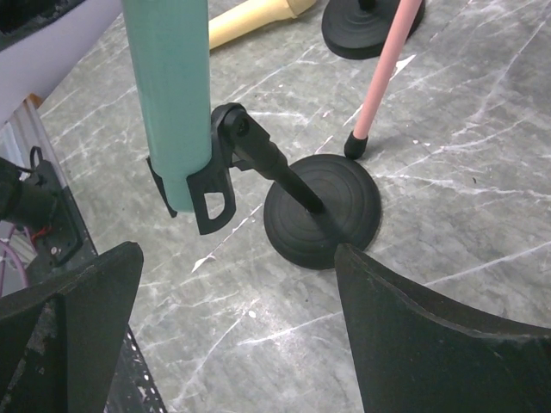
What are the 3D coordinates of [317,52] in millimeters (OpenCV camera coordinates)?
(48, -180, 439)

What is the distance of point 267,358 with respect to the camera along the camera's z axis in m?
0.349

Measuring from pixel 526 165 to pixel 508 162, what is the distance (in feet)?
0.042

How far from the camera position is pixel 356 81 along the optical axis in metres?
0.405

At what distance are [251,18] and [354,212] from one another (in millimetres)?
287

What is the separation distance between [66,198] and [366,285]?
55.4cm

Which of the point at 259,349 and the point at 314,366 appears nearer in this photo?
the point at 314,366

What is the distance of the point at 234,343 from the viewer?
1.201ft

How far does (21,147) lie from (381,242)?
64.9 centimetres

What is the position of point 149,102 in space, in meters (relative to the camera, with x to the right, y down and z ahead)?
(-0.055, -0.045, 0.158)

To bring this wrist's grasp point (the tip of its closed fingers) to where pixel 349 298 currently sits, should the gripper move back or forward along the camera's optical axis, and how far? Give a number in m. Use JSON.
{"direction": "back", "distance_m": 0.019}

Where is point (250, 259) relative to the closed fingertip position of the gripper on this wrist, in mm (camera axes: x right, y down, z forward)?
(-10, 37, 240)

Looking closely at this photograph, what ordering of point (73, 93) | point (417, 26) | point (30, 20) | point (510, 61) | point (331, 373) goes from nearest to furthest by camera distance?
point (30, 20), point (331, 373), point (510, 61), point (417, 26), point (73, 93)

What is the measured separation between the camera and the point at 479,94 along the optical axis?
0.348 meters

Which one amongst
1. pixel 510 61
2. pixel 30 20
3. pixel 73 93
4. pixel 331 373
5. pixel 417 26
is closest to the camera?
pixel 30 20

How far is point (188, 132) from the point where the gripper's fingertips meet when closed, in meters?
0.061

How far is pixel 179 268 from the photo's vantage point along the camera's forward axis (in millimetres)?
421

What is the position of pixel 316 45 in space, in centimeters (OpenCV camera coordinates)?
(4.7, -19.1, 44.3)

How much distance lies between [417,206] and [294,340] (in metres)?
0.163

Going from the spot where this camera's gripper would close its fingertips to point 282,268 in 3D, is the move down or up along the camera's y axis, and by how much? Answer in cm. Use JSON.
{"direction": "down", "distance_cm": 4.4}

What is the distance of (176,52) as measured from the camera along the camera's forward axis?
143 mm

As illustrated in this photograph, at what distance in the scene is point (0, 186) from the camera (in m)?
0.449

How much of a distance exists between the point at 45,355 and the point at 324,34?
0.433 metres

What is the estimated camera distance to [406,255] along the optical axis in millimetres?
329

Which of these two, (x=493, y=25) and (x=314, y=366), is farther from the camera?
(x=493, y=25)

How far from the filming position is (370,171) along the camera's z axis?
36.7cm
